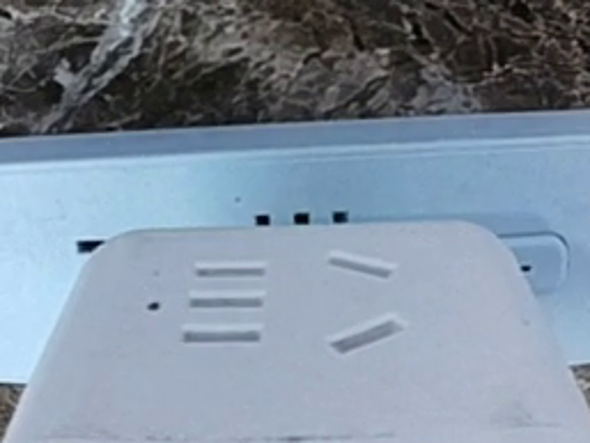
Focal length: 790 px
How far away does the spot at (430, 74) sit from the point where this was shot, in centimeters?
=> 14.7
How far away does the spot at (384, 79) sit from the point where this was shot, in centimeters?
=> 14.8
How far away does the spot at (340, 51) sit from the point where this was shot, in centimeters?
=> 14.7
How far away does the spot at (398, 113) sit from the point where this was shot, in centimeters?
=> 15.0
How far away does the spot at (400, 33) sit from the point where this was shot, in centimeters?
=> 14.5
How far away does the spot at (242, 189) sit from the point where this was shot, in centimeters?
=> 12.8
